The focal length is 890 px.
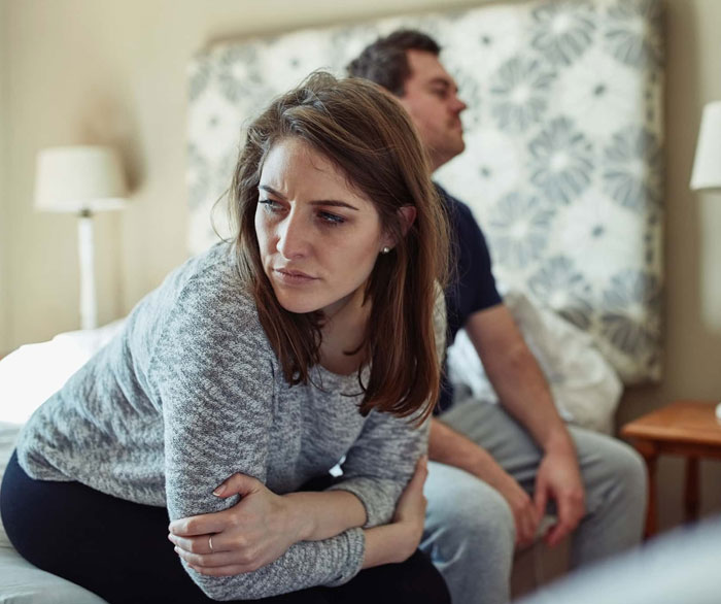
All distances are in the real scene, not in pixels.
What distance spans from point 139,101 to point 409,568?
8.60ft

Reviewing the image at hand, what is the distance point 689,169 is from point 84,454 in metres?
1.82

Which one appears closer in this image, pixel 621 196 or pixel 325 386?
pixel 325 386

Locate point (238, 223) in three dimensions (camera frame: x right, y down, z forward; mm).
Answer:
(-141, -91, 1022)

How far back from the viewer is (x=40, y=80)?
11.7ft

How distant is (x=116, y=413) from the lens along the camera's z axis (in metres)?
1.06

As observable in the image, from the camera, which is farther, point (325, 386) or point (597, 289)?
point (597, 289)

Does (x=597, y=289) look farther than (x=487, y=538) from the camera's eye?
Yes

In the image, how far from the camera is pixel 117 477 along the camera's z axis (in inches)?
41.3

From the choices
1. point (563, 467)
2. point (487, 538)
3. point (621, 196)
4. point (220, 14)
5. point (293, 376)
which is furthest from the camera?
point (220, 14)

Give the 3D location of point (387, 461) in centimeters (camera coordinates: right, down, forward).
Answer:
(4, 21, 119)

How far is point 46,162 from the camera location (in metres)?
3.16

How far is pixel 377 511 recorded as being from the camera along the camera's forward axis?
44.6 inches

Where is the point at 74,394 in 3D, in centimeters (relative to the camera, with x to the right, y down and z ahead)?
(-36, 12, 112)

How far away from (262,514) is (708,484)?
173 centimetres

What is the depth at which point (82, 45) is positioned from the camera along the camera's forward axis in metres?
3.50

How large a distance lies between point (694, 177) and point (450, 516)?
1075 mm

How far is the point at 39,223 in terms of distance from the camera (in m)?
3.61

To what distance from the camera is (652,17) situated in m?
2.27

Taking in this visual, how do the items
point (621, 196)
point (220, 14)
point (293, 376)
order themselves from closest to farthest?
1. point (293, 376)
2. point (621, 196)
3. point (220, 14)

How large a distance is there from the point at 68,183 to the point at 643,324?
1993mm

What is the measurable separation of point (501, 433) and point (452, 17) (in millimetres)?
1315

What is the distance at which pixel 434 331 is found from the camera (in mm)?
1117
